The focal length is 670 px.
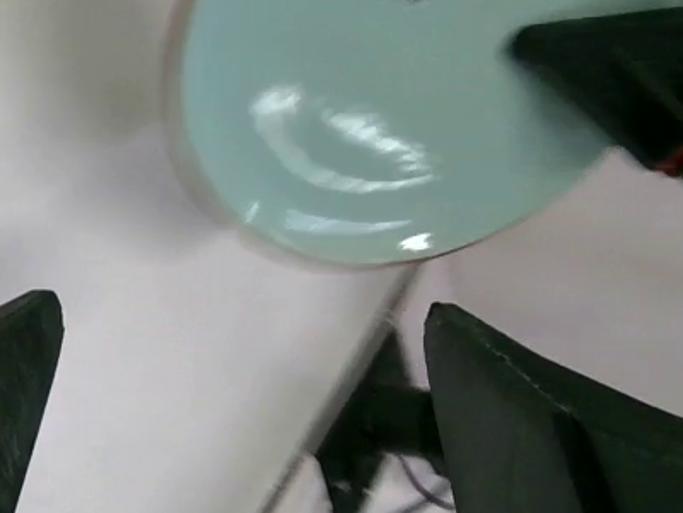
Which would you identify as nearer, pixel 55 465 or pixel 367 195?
pixel 367 195

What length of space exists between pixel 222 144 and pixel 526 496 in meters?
0.179

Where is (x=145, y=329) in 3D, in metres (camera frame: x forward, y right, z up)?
(0.376, -0.112, -0.042)

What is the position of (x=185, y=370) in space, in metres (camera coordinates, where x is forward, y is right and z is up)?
(0.408, -0.096, -0.070)

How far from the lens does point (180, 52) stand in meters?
0.212

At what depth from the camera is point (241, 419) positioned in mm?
464

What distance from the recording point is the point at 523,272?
0.856 meters

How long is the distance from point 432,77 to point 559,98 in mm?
60

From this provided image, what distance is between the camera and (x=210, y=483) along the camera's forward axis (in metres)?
0.431

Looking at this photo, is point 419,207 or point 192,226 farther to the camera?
point 192,226

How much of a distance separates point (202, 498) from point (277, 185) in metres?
0.249

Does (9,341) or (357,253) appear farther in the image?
(357,253)

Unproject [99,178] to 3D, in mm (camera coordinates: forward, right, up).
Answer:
(344, -128, 41)

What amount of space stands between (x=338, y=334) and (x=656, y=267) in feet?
1.316

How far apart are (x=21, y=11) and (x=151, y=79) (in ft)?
0.303

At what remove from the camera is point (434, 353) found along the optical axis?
0.142 m

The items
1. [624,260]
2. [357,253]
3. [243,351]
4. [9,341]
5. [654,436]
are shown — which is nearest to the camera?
[654,436]

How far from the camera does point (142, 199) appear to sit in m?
0.375

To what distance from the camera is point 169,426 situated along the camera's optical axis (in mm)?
395

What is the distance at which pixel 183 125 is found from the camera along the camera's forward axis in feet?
0.751

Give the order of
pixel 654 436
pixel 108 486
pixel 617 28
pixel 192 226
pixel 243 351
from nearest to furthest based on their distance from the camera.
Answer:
pixel 654 436 → pixel 617 28 → pixel 108 486 → pixel 192 226 → pixel 243 351

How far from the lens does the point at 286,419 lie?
0.518m
